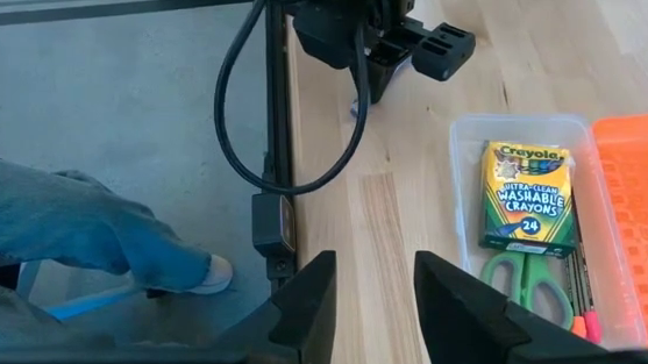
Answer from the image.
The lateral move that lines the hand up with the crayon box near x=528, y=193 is 15 centimeters to the right.
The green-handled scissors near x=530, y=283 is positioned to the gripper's right.
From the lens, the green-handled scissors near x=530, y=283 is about 33 centimeters away.
